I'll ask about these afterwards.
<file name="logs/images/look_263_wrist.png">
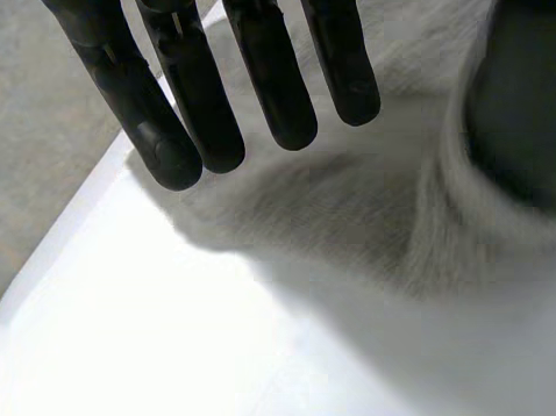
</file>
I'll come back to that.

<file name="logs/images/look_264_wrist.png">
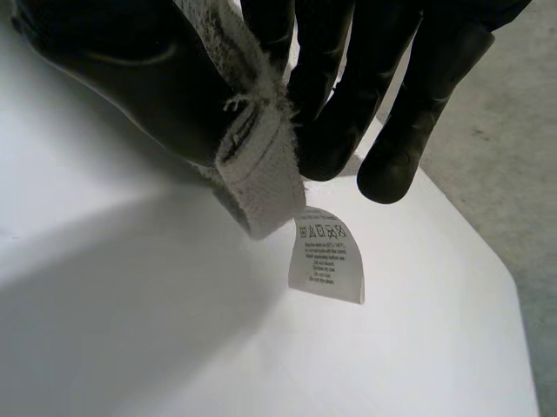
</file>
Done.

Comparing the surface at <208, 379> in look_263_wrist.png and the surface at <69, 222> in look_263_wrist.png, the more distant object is the surface at <69, 222> in look_263_wrist.png.
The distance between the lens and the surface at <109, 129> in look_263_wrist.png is 24.6 inches.
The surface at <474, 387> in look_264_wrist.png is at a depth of 11.8 inches.
